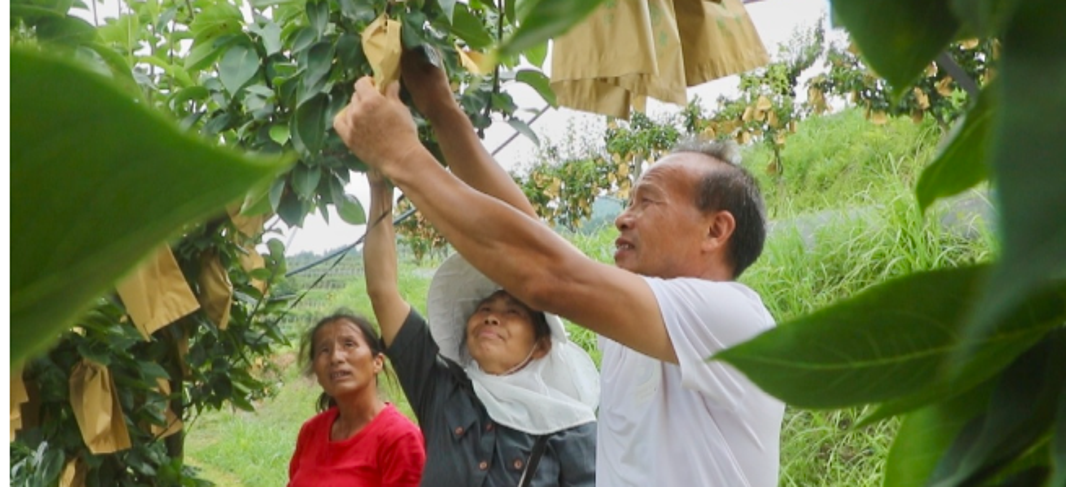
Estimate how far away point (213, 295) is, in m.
1.646
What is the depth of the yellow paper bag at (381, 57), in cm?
105.0
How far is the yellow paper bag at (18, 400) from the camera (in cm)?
138.5
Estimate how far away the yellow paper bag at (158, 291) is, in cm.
145.2
